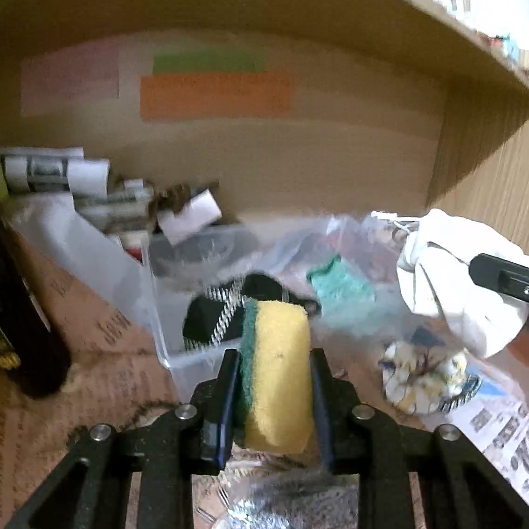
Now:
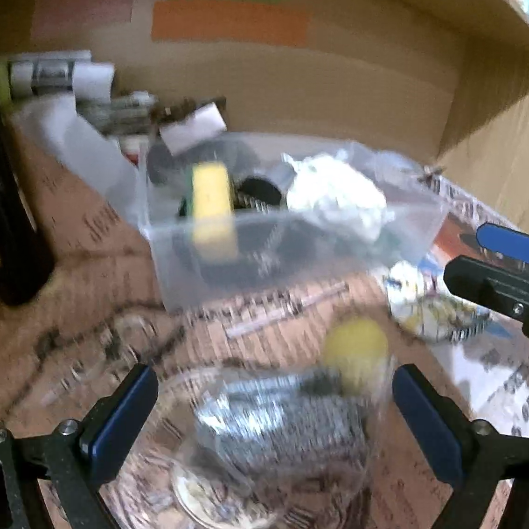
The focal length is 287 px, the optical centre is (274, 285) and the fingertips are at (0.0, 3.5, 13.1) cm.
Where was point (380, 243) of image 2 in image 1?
[376, 321]
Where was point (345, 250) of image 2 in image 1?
[343, 335]
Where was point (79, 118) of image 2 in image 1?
[78, 217]
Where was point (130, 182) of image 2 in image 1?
[135, 278]
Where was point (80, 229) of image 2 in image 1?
[94, 331]
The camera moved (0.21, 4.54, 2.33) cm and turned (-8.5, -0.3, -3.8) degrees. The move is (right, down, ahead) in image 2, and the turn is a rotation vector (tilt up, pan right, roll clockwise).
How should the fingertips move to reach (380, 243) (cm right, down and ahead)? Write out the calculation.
Same point in image 1: (376, 321)
Lens distortion: too large to triangulate
Estimated depth ≈ 22.8 cm
Right of the camera ≈ 8.9 cm
Down from the camera ≈ -3.5 cm
From the fingertips = (right, down, depth) - fingertips = (8.9, -3.5, 22.8) - (0.0, 3.5, 13.1) = (8.9, -7.0, 9.7) cm
Would the fingertips close on that exact spot? no
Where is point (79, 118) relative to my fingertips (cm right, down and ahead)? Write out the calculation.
Same point in image 1: (78, 217)
Lens distortion: too large to triangulate
Estimated depth ≈ 18.1 cm
Right of the camera ≈ -17.8 cm
Down from the camera ≈ -15.2 cm
From the fingertips = (right, down, depth) - fingertips = (-17.8, -15.2, 18.1) - (0.0, 3.5, 13.1) = (-17.8, -18.7, 5.0) cm
Would the fingertips close on that exact spot? no
